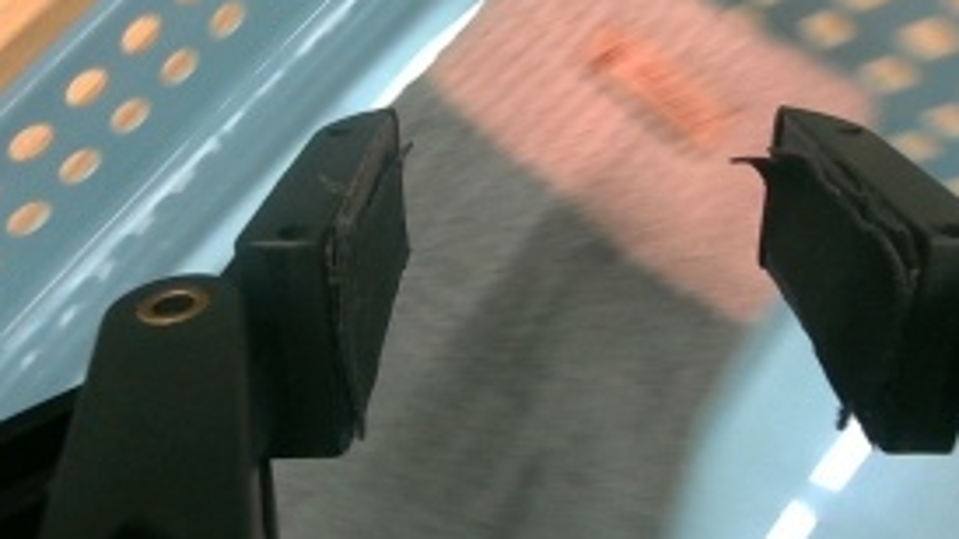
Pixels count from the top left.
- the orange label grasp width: 1.2 centimeters
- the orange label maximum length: 3.3 centimeters
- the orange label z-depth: 15.8 centimeters
